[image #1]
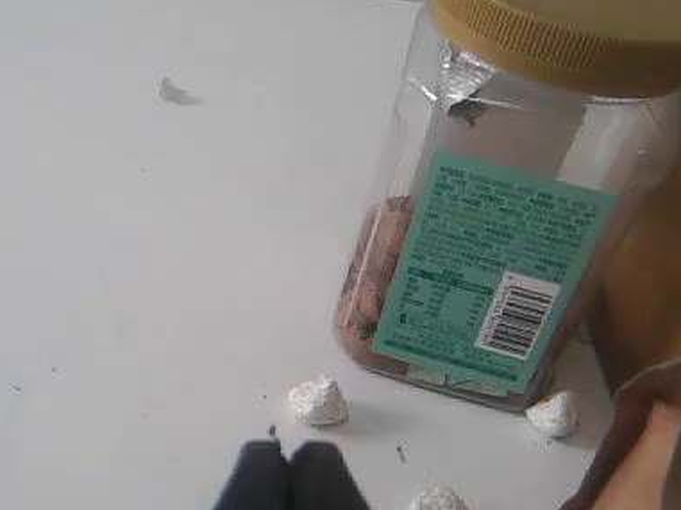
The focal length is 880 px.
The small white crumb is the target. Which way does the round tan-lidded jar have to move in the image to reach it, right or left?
left
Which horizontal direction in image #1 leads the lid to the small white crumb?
left
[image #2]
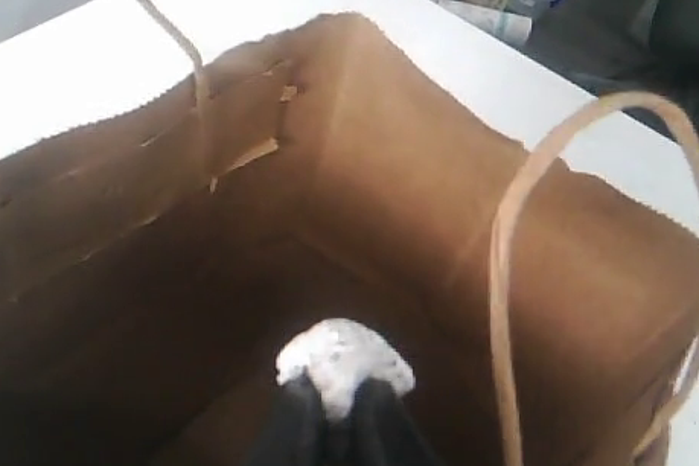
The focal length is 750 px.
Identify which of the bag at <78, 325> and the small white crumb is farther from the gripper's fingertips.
bag
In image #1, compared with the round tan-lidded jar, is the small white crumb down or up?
down
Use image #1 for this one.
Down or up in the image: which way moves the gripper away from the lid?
down
